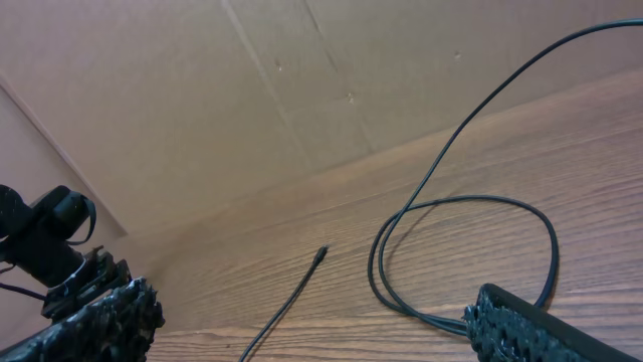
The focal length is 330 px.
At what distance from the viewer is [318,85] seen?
0.615 metres

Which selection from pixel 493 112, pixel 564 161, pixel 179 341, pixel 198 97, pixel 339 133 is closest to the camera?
pixel 564 161

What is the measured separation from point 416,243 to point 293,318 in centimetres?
16.3

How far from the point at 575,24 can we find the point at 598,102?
0.402ft

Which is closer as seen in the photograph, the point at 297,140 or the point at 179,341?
the point at 179,341

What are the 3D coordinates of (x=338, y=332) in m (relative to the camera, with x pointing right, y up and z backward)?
(0.019, -0.151, -0.321)

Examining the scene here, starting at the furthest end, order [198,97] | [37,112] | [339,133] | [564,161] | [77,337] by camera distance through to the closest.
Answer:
[37,112] > [198,97] > [339,133] > [564,161] > [77,337]

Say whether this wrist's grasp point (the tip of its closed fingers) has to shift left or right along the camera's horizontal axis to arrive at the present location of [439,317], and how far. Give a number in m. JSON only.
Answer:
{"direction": "right", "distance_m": 0.104}

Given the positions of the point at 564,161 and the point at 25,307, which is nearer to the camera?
the point at 564,161

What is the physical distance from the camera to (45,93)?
32.55 inches

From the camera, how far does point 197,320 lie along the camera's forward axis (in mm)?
450

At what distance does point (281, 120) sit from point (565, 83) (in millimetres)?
491

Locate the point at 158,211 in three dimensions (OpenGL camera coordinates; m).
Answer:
(-0.454, -0.091, -0.920)

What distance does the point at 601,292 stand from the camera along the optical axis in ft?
0.784

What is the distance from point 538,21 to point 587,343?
561 millimetres

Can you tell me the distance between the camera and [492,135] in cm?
49.4

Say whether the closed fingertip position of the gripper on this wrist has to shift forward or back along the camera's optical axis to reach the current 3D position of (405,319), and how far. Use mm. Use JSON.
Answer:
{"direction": "forward", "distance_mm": 203}

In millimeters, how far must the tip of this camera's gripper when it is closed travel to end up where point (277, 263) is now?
393

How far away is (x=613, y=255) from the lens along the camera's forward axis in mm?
256

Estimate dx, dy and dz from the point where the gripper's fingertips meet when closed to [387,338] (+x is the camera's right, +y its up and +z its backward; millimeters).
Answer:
(62, -107, -196)

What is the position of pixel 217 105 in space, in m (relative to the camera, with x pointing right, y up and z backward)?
(-0.216, 0.159, -0.697)

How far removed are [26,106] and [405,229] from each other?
1.041m

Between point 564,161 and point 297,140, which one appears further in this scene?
point 297,140

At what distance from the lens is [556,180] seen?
13.93 inches

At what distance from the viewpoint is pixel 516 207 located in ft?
1.138

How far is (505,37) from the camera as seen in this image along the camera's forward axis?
496 mm

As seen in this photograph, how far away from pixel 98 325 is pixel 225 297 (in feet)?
1.399
